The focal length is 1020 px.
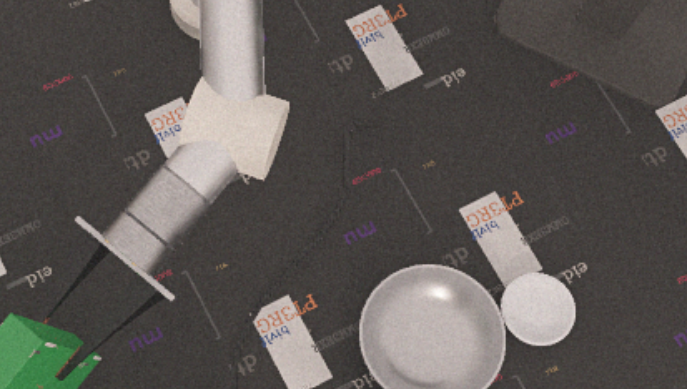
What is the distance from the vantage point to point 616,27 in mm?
1183

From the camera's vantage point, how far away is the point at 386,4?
3.939ft

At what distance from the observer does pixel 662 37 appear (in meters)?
1.209

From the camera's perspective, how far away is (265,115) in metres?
0.927

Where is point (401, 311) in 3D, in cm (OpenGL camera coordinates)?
(6.0, -12.3, -108.0)

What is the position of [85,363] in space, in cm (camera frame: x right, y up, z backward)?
(-24.9, -16.3, -96.8)

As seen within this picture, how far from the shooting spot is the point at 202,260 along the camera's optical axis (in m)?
1.080

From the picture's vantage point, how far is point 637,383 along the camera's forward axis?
1.086 metres

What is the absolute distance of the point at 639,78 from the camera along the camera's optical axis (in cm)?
118.9

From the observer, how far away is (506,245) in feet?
3.675
